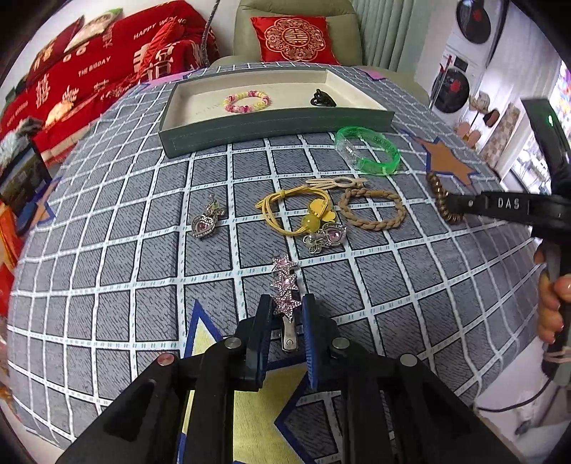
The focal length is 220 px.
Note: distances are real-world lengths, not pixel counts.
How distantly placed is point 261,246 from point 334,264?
0.052m

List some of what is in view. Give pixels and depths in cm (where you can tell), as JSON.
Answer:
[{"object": "beaded bracelet", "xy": [246, 102]}, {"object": "pink star hair clip", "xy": [284, 286], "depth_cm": 13.3}, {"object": "checked tablecloth", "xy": [107, 250], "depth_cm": 13.8}, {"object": "black clip", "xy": [322, 98], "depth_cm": 26.3}, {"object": "tray", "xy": [278, 123], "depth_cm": 20.8}]

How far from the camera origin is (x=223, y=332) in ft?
0.387

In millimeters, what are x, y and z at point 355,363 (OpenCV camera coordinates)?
(24, 42, 66)

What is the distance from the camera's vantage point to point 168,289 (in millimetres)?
127

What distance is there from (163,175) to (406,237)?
229 mm

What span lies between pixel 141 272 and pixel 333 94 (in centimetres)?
39.0

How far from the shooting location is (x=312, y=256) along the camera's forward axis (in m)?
0.149

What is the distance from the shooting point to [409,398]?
0.153 feet

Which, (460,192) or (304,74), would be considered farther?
(304,74)

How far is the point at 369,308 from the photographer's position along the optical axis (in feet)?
0.430

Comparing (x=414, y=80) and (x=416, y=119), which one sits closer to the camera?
(x=416, y=119)

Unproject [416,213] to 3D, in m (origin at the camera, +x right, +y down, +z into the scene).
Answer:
(0.120, -0.028, 0.179)

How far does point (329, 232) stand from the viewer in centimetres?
15.5

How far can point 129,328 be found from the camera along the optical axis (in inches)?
4.34

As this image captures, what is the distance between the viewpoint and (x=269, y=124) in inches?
8.09

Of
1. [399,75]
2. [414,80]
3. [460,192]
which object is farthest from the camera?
[414,80]

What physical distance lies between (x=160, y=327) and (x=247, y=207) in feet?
0.354
